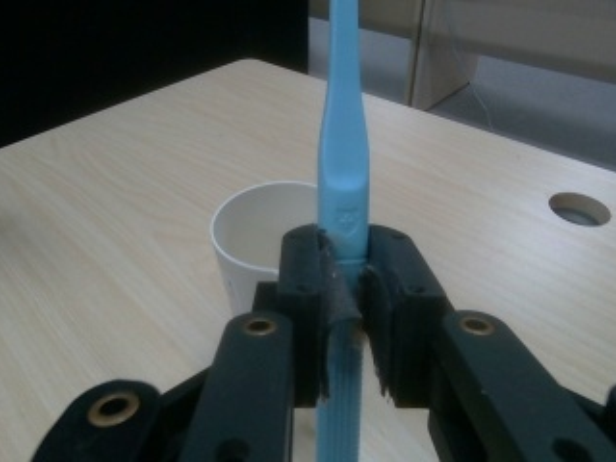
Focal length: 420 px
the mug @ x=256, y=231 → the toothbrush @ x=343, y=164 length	16.6 cm.
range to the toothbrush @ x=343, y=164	9.4 cm.
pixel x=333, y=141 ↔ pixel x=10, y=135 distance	67.5 cm.
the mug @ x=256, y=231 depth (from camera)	25.6 cm.
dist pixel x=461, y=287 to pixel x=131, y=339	23.4 cm.
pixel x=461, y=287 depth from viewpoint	30.6 cm.
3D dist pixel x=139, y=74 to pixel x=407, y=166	51.5 cm.
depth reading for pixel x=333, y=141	9.4 cm.
